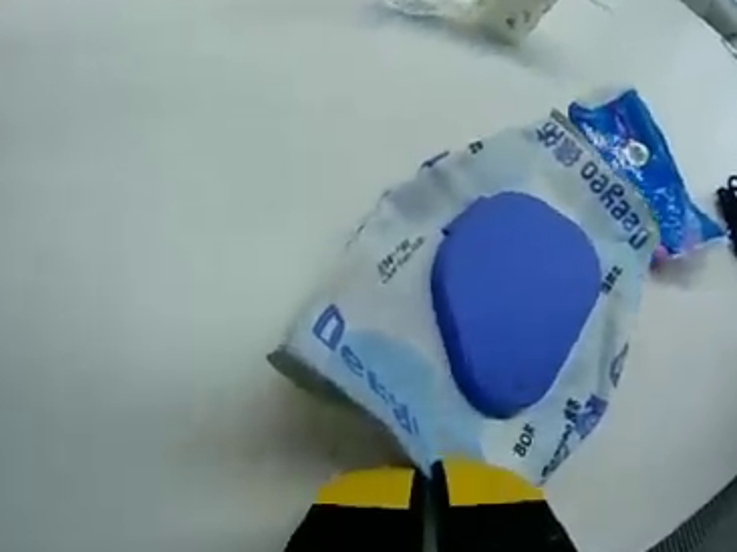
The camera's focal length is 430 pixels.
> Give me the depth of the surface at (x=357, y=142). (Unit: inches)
That's 7.7 inches.
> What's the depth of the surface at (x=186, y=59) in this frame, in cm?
It's roughly 18.8 centimeters from the lens.
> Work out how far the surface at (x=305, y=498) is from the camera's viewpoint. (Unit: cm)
Close to 12.6 centimeters.
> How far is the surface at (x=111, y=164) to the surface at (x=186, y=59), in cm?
Straight line: 7.4 centimeters.
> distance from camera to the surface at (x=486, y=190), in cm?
The depth is 17.2 centimeters.
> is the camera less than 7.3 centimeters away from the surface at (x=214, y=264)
no
